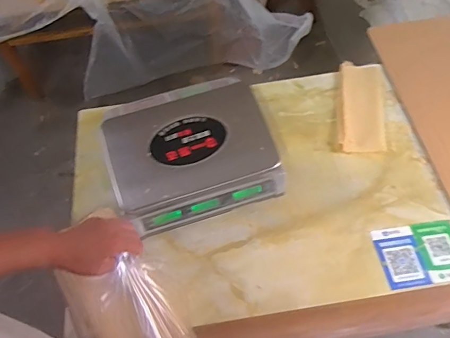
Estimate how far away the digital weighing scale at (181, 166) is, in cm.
85.5
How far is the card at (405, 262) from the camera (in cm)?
78.0
